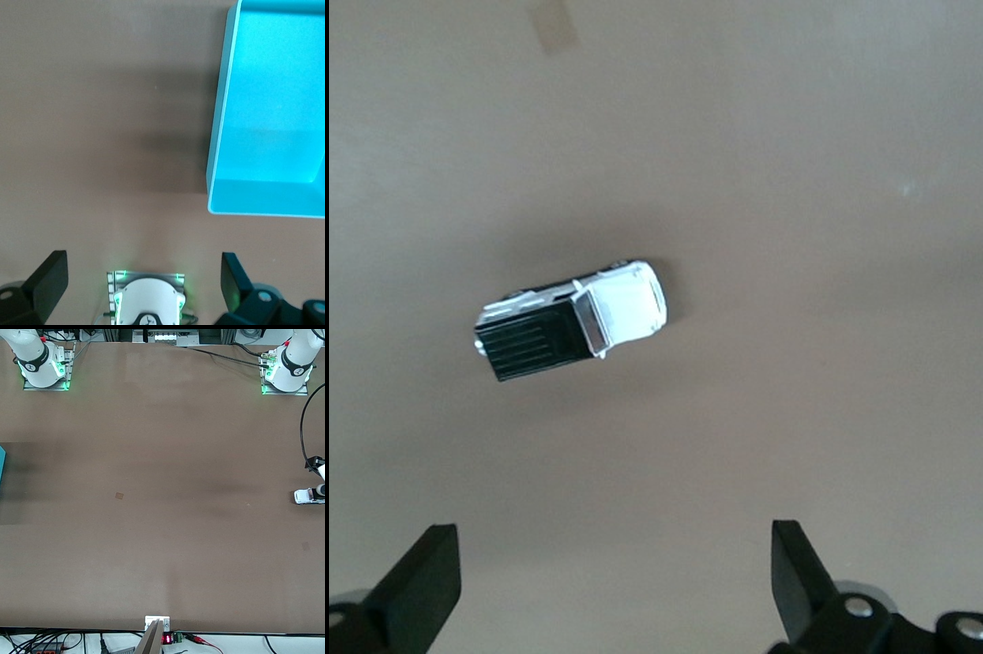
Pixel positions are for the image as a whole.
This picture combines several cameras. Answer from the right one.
Teleop check — nudging the hand 0.08 m forward, would it still be short of the whole white jeep toy at (573, 326)?
Answer: yes
With respect to the gripper, is the whole white jeep toy at (573, 326) located on the left or on the right?
Answer: left
The whole white jeep toy at (573, 326): how far above or below the gripper axis, as the wrist camera sees it? Roughly is fine.
Answer: up by 0.05 m
